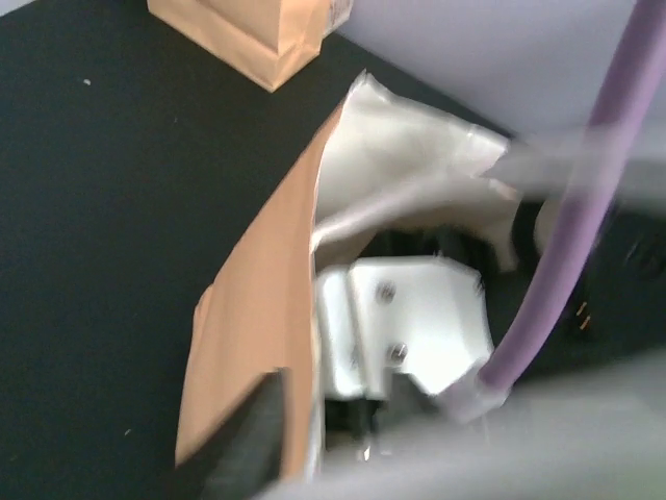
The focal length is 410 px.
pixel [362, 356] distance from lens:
5 in
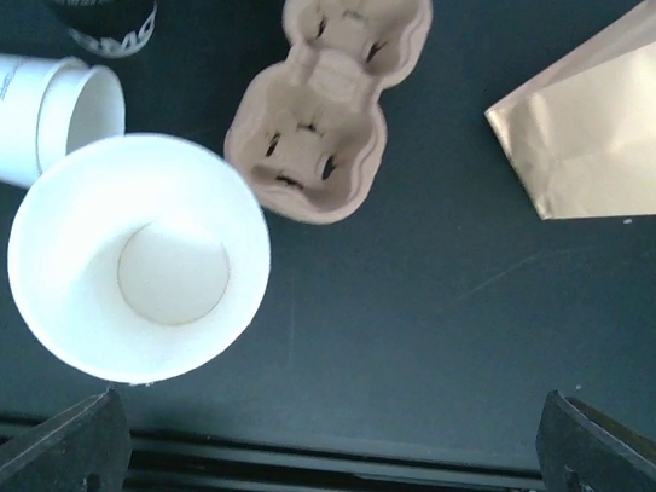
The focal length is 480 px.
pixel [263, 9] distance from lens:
15 in
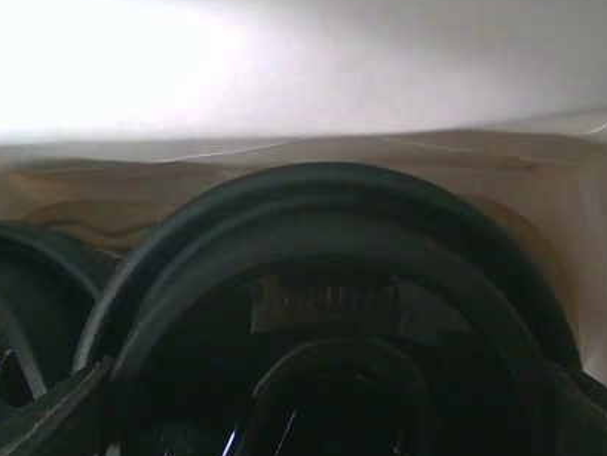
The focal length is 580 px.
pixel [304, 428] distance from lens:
3 in
